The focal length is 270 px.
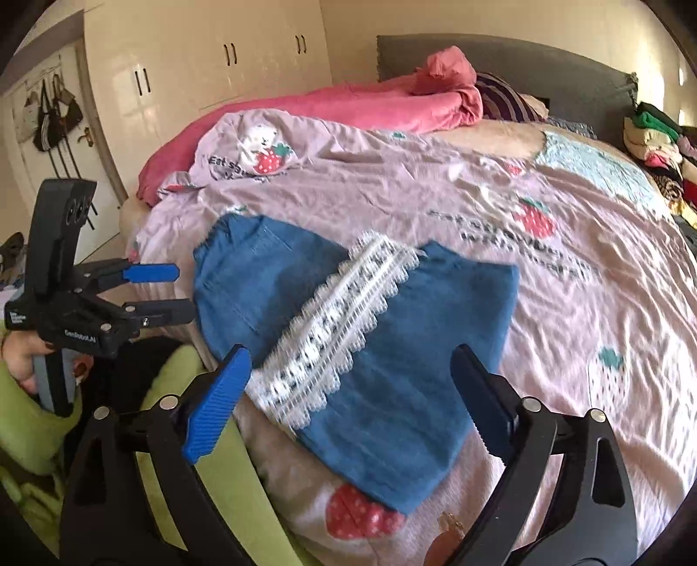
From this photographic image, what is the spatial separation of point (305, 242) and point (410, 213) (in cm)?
15.3

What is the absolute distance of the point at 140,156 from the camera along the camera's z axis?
146.6 cm

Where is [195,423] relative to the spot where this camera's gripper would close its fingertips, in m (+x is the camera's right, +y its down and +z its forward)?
(-0.047, 0.008, -0.066)

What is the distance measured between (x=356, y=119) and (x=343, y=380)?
2.389 ft

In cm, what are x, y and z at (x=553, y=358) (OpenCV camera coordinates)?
(17.7, 7.0, 17.5)

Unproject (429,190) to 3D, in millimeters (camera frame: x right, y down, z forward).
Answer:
(134, -142, 409)

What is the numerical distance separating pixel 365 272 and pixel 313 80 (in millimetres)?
2886

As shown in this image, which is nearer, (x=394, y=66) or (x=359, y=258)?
(x=359, y=258)

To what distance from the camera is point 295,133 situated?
58.3 centimetres

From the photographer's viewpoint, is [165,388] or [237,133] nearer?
[165,388]

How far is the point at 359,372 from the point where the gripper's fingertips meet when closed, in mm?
79

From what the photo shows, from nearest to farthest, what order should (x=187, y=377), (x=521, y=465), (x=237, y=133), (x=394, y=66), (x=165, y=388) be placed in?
1. (x=521, y=465)
2. (x=165, y=388)
3. (x=187, y=377)
4. (x=237, y=133)
5. (x=394, y=66)

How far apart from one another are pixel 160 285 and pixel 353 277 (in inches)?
12.05

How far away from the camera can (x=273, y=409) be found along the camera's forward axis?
17.8 centimetres

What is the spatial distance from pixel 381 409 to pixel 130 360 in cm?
25.2

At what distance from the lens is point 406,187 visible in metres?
0.42

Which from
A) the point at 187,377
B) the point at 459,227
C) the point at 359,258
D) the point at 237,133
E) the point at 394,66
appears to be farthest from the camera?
the point at 394,66

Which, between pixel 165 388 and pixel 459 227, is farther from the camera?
pixel 459 227

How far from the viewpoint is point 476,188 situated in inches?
15.92

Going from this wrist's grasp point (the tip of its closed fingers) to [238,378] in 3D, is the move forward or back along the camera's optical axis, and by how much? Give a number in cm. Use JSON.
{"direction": "back", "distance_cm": 3.1}

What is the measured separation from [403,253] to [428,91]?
116.3 cm

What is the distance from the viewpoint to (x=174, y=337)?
0.877ft

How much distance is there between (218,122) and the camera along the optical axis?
0.57 meters

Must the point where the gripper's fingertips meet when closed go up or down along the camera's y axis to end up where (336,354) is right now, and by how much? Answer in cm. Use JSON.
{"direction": "down", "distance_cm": 2.4}

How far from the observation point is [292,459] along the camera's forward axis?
6.73 inches

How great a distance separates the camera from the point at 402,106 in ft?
2.48

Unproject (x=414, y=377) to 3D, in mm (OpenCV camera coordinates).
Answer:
(50, 75, 188)
